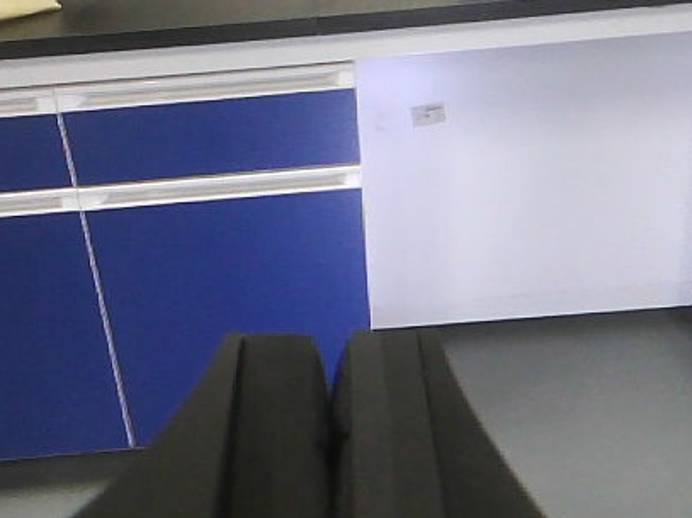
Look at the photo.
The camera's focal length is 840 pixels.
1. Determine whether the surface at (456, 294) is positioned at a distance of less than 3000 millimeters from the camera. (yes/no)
Yes
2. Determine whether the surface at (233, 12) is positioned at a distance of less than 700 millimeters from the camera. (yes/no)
No
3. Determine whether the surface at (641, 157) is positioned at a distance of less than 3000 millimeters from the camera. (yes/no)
Yes
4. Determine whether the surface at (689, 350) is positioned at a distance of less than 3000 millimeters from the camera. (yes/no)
Yes
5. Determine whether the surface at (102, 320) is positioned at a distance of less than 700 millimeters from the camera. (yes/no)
No
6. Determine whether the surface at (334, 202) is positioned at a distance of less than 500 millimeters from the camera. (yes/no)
No
